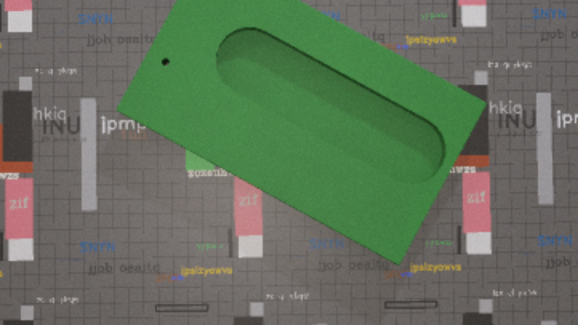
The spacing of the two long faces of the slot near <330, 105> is 0.044 meters.
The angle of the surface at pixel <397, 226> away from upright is 90 deg.
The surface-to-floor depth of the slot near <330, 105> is 0.009 meters.
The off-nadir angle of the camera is 4 deg.
